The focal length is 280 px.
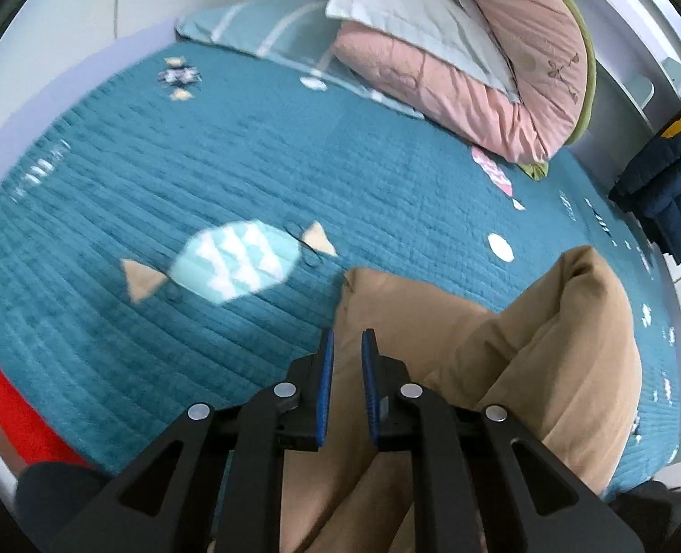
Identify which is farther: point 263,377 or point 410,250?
point 410,250

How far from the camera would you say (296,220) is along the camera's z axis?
0.232 meters

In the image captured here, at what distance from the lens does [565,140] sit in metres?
0.335

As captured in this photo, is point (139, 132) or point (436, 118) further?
point (436, 118)

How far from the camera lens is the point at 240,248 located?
20.5cm

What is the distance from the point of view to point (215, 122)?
0.845 ft

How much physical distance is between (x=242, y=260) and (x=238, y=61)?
37.5 centimetres

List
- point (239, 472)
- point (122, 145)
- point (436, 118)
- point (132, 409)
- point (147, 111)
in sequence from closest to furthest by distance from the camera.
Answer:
point (239, 472) < point (132, 409) < point (122, 145) < point (147, 111) < point (436, 118)

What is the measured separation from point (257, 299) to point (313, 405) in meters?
0.128

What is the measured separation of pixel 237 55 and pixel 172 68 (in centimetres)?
12.1

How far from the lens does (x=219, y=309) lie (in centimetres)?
18.0

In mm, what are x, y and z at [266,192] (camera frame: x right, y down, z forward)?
(-67, -75, 238)

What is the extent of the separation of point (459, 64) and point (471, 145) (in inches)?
5.84

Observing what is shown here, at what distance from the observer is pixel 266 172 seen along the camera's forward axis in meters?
0.248

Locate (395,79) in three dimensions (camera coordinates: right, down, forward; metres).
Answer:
(0.083, -0.303, 0.345)

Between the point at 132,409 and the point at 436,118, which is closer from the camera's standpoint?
the point at 132,409

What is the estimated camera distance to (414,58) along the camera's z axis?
0.315m

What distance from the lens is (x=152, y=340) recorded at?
0.506 feet

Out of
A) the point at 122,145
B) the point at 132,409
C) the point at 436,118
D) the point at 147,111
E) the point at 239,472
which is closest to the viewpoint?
the point at 239,472

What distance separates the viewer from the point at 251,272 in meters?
0.200

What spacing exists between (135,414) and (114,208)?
0.556 ft

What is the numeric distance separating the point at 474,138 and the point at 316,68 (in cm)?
29.0

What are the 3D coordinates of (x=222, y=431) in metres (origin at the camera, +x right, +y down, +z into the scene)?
(-0.034, 0.045, 0.066)
